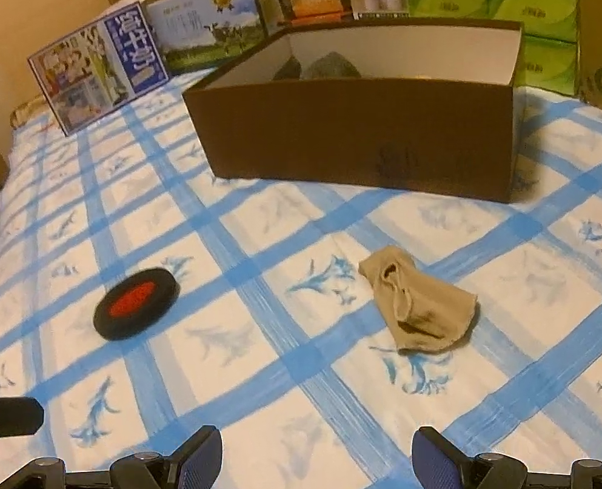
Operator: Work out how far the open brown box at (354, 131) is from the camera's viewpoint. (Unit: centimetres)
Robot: 41.6 centimetres from the camera.
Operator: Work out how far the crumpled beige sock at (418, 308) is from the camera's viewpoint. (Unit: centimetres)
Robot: 29.6 centimetres from the camera.
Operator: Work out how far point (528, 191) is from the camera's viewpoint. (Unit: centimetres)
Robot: 39.4 centimetres from the camera.
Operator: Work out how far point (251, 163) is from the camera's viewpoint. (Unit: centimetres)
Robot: 50.5 centimetres from the camera.
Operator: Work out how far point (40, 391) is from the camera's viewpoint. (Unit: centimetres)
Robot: 35.0 centimetres from the camera.
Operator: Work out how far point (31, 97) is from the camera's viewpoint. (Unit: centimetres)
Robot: 148.0 centimetres from the camera.
